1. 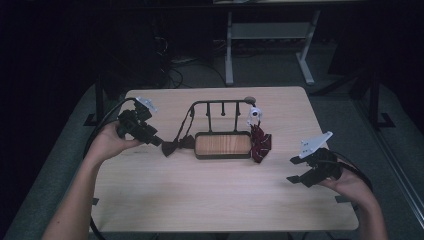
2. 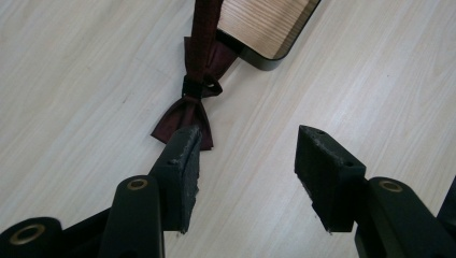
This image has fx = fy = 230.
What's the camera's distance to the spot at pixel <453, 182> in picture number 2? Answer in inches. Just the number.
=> 10.1
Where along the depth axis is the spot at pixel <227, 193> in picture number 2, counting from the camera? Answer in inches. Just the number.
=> 9.3
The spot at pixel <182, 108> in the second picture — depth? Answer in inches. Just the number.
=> 9.1
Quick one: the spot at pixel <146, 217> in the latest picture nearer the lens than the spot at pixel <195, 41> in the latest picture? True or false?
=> true
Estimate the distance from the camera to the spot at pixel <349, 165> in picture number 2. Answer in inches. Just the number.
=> 2.8
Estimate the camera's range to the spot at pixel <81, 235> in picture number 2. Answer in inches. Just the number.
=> 2.4
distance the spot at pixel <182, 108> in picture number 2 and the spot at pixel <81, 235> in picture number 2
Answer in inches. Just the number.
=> 7.0
